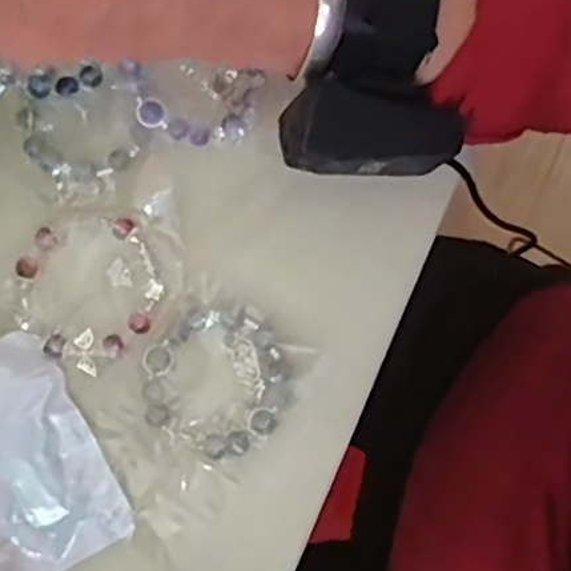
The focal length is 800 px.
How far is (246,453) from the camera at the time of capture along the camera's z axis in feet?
1.090

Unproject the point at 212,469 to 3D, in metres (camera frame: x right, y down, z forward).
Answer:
(-0.030, 0.075, 0.331)

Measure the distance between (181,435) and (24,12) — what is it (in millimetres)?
173

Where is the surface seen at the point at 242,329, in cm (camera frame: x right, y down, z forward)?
(-1.8, 1.8, 33.7)

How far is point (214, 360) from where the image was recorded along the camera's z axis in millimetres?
335

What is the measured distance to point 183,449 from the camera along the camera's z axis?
0.328 metres

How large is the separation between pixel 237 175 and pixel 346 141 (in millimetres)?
63

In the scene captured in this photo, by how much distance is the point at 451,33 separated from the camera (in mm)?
305

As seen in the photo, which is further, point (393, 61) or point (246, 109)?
point (246, 109)

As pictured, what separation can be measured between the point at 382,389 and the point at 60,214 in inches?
13.00

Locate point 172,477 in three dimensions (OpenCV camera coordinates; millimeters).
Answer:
(-46, 78, 329)

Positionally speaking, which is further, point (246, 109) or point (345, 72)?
point (246, 109)

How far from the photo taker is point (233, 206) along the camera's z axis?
0.346 m

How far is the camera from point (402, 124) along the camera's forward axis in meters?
0.311

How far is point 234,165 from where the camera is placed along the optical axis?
1.131 feet

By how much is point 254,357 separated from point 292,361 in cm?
1.6

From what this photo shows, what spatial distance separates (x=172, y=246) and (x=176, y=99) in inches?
2.64

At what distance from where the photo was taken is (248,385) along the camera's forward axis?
33.5cm

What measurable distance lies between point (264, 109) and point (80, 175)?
8.4 cm

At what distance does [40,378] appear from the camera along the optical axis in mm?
328
